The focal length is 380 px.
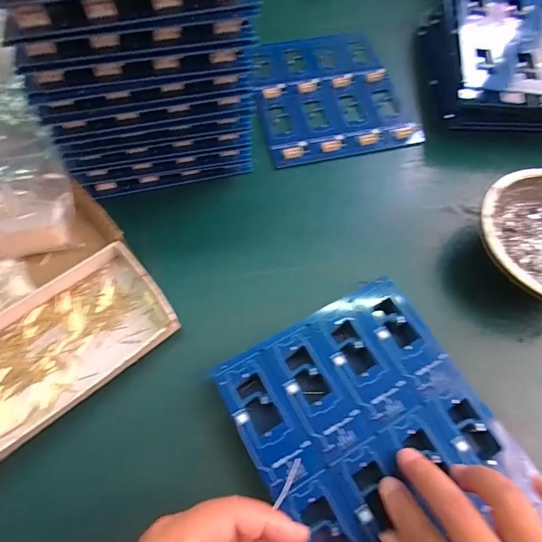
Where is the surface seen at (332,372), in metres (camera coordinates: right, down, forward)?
(0.046, 0.076, 0.286)

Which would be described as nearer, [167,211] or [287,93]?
[167,211]

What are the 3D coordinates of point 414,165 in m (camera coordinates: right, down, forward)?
(0.147, -0.108, 0.391)

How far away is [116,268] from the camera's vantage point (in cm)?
33.7

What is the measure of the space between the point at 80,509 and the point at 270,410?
16.7 centimetres

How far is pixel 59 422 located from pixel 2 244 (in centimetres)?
15.7

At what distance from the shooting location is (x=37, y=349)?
30.2cm

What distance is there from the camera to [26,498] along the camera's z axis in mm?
281

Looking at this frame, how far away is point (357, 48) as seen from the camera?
1.519 feet

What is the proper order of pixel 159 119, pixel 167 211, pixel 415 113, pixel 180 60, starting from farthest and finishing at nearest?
pixel 415 113 > pixel 167 211 > pixel 159 119 > pixel 180 60

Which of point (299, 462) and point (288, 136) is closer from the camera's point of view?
point (299, 462)

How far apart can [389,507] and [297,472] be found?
60 millimetres

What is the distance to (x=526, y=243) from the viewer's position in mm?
341

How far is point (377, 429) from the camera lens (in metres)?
0.270

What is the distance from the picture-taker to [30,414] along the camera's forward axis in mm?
281

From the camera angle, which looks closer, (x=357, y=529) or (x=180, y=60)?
(x=357, y=529)

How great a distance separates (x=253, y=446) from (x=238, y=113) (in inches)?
10.37

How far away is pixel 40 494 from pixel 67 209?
0.225 metres

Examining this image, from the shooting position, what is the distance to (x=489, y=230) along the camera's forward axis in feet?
1.028

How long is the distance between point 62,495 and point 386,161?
0.410 metres

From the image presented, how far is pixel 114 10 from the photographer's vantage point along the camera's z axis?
9.50 inches

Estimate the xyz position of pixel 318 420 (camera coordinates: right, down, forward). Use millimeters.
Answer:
(34, 106, 271)

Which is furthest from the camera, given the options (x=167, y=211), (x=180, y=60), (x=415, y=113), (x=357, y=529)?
(x=415, y=113)
